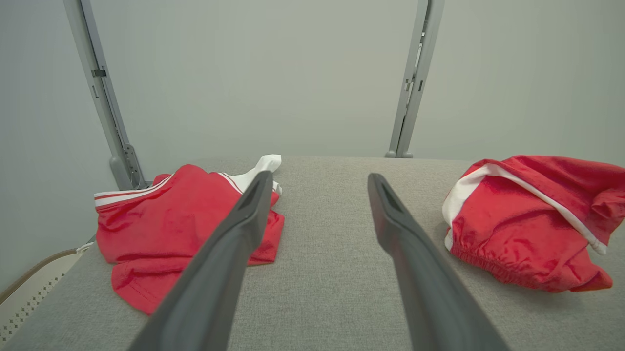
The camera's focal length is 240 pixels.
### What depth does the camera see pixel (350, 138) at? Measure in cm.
88.3 cm.

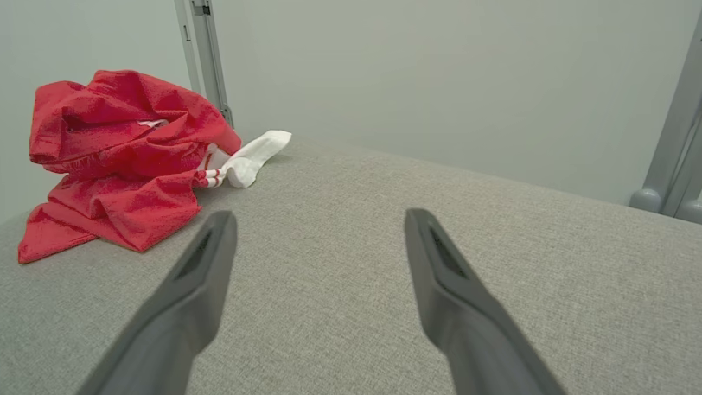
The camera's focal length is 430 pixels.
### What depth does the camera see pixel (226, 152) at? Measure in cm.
47.4 cm.

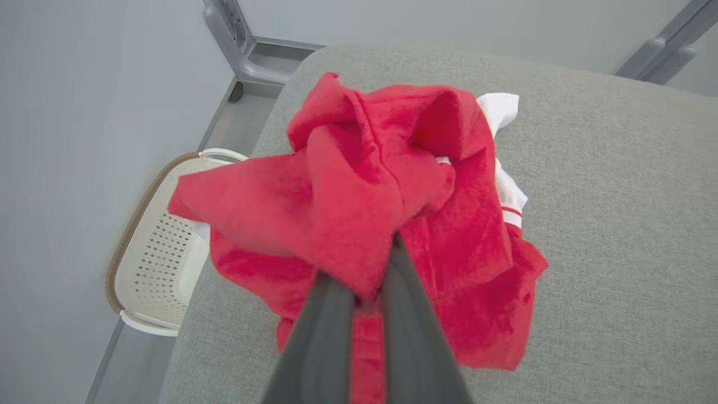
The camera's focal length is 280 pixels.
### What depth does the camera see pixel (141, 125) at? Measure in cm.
45.7 cm.

